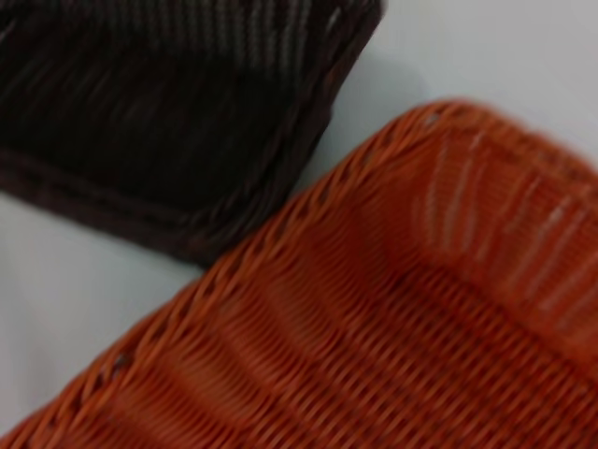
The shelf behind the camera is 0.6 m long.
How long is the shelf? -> The shelf is 0.6 m long.
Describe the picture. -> Parts of two empty woven baskets, one orange-red and one dark brown, rest on a pale surface.
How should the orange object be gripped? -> Gently, by its rim.
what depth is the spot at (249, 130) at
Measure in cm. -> About 40.9 cm.
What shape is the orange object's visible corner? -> The visible corner is rounded.
